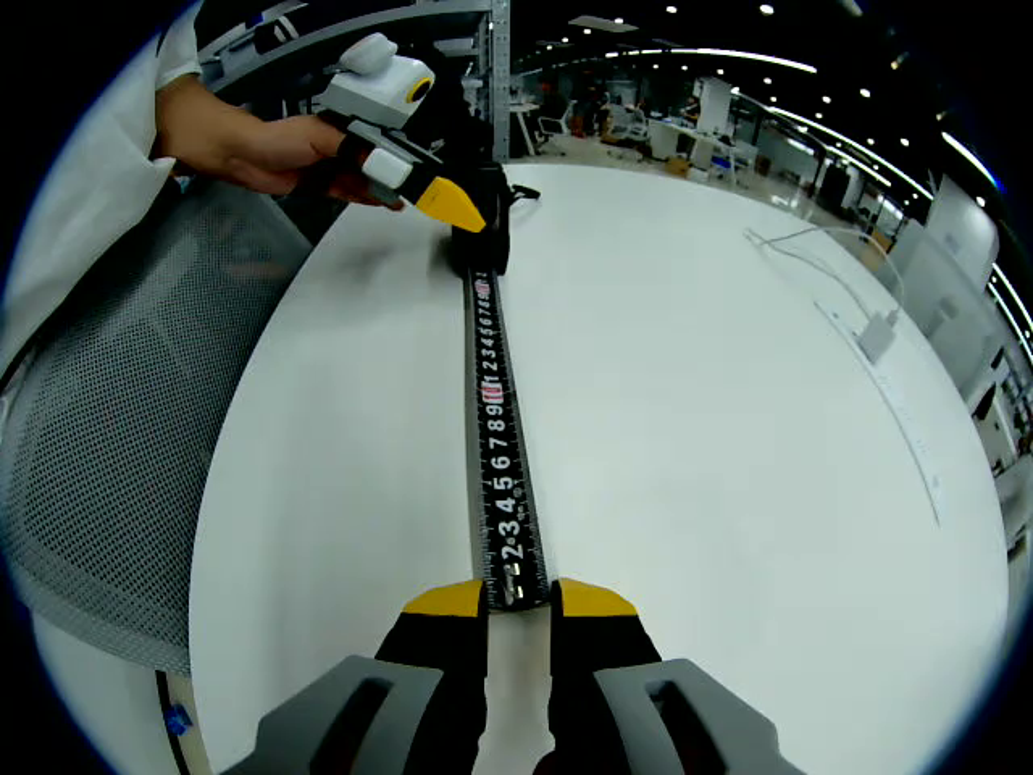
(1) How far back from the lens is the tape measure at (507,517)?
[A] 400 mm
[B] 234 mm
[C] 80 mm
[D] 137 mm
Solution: D
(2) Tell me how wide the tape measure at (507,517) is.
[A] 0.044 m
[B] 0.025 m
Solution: B
